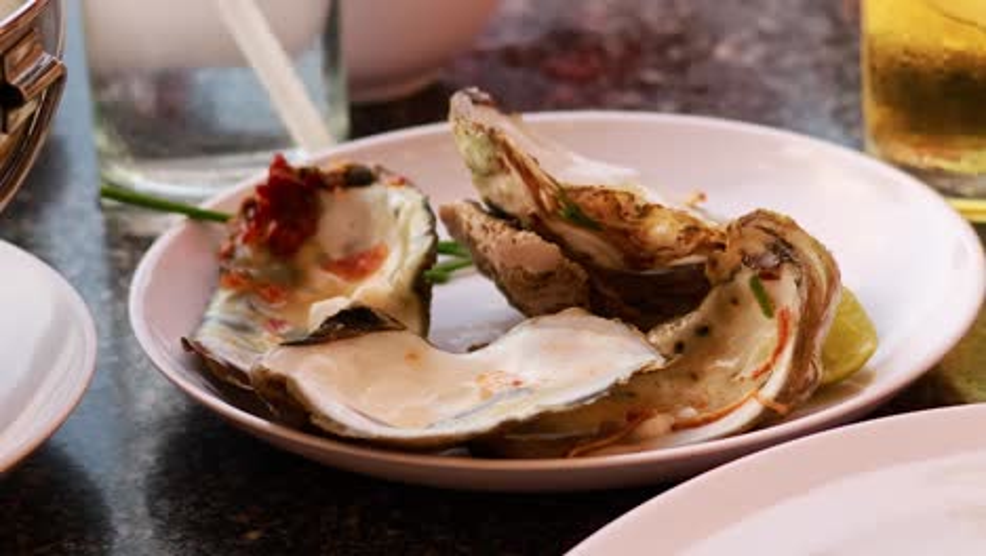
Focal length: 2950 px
Question: Please give distance of the lime wedge at pixel (x=848, y=340) from the chopped scallion garnish at pixel (x=159, y=203). In cm, please. Return JSON.
Answer: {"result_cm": 20.0}

Question: What distance is the chopped scallion garnish at pixel (x=159, y=203) from the camera at? In cm, please. Return JSON.
Answer: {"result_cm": 80.0}

